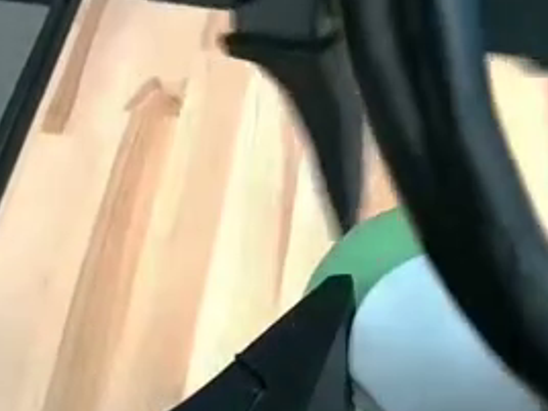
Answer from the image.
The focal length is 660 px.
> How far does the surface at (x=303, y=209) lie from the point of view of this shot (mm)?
448
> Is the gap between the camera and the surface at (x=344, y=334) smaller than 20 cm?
yes
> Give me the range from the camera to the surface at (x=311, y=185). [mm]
456
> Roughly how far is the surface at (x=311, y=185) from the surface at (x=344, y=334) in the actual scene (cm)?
37.1
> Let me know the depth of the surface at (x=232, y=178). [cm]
46.3
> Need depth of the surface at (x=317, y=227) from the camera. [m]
0.441
